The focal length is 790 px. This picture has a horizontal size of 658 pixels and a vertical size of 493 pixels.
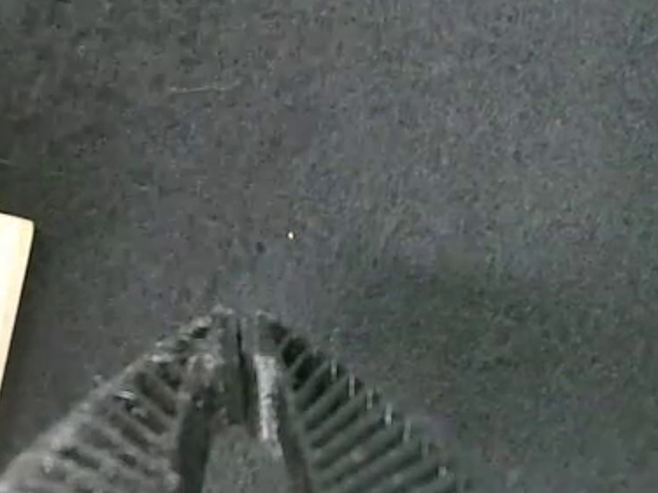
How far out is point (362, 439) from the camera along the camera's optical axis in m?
0.101

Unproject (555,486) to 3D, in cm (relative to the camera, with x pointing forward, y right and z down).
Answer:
(16.6, 4.6, 4.9)

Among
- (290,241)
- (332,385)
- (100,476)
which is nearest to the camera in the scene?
(100,476)

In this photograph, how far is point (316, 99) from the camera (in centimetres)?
15.9

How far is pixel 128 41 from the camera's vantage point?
0.508 ft

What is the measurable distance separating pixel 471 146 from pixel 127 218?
0.070 m

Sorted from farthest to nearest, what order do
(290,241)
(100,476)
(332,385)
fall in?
1. (290,241)
2. (332,385)
3. (100,476)

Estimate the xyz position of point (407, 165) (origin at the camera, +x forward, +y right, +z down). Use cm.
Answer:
(16.1, 1.6, -1.6)

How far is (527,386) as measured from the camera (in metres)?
0.165

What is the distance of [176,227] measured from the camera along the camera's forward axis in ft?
0.515

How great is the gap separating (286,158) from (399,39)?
0.033 metres

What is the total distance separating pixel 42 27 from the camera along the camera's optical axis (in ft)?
0.503

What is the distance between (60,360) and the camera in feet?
0.512

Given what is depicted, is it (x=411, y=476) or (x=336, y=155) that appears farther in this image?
(x=336, y=155)

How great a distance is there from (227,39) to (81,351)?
68 mm

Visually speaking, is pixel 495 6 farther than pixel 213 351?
Yes

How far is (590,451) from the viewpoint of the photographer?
0.546 ft

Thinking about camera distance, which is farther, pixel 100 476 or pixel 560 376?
pixel 560 376

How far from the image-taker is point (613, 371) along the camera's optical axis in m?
0.166

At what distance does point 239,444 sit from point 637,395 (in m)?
0.082

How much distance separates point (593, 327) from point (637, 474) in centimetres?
3.2

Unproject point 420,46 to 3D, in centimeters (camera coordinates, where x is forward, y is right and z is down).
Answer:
(16.0, 1.8, -4.0)
